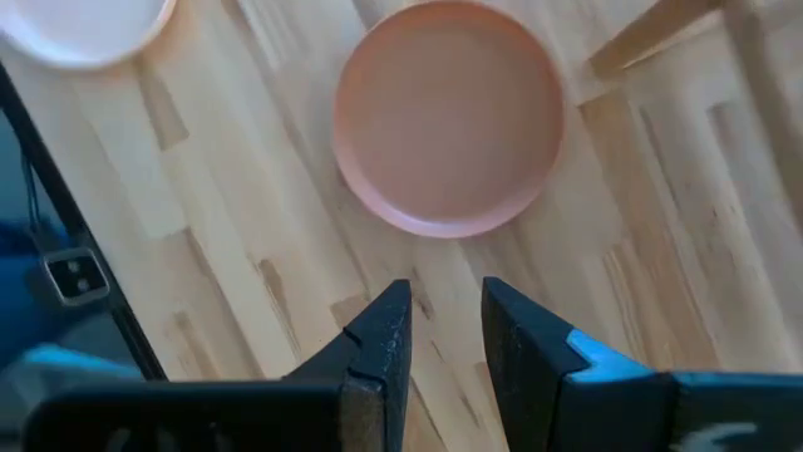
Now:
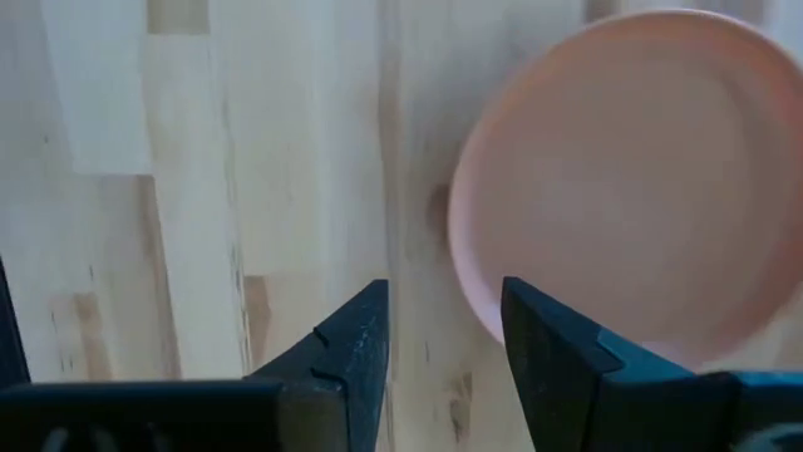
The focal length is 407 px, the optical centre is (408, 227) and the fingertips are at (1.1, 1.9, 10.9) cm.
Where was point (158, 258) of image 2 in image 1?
[210, 274]
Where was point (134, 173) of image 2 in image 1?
[180, 229]
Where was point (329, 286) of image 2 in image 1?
[305, 247]
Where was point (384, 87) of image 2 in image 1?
[285, 122]
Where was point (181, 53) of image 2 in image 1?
[181, 153]
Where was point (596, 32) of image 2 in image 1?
[375, 32]
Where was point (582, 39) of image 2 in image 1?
[370, 39]
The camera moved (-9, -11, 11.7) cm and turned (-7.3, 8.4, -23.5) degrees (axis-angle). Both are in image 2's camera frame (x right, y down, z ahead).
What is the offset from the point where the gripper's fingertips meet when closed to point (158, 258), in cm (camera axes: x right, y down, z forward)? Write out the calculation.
Same point in image 1: (210, 274)
Lens distortion: small
With the camera's turn undone = (210, 274) rotated by (7.3, -8.4, 23.5) degrees = (138, 122)
Parallax in y = 122 - 258 = -136 px
Pixels from centre = 122 - 227 = -105 px
Depth = (focal length * move down - pixels from centre * move ahead) / parallax = (407 * (-11) - (-105) * 11.7) / (-136) = (-4477 - (-1228.5)) / (-136) = -3248.5 / (-136) = 23.9 cm
Right of the camera = (x - centre x) * depth / focal length = (158 - 408) * 23.9 / 407 = -14.7 cm
Down from the camera = (y - centre y) * depth / focal length = (258 - 227) * 23.9 / 407 = 1.8 cm
From the fingertips = (right, down, depth) - fingertips = (-14.7, 1.8, 23.9) - (1.1, 1.9, 10.9) = (-15.8, -0.1, 13.0) cm
Would closing now pinch that exact spot? no
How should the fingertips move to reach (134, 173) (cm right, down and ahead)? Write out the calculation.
Same point in image 1: (180, 229)
Lens distortion: small
With the camera's turn undone = (180, 229) rotated by (7.3, -8.4, 23.5) degrees = (121, 60)
Parallax in y = 60 - 173 = -113 px
Pixels from centre = 60 - 227 = -167 px
Depth = (focal length * move down - pixels from centre * move ahead) / parallax = (407 * (-11) - (-167) * 11.7) / (-113) = (-4477 - (-1953.9)) / (-113) = -2523.1 / (-113) = 22.3 cm
Right of the camera = (x - centre x) * depth / focal length = (134 - 408) * 22.3 / 407 = -15.0 cm
Down from the camera = (y - centre y) * depth / focal length = (173 - 227) * 22.3 / 407 = -3.0 cm
From the fingertips = (right, down, depth) - fingertips = (-15.0, -3.0, 22.3) - (1.1, 1.9, 10.9) = (-16.1, -4.9, 11.4) cm
Would closing now pinch that exact spot? no
